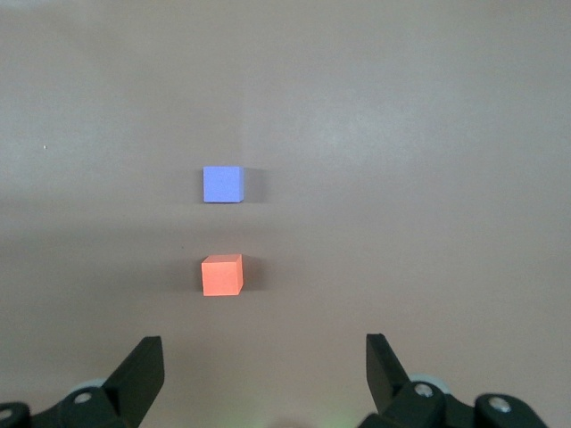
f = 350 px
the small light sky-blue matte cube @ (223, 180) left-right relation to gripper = left
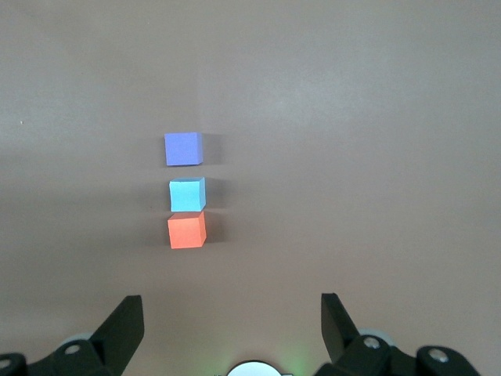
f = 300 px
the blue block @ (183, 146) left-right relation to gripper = left
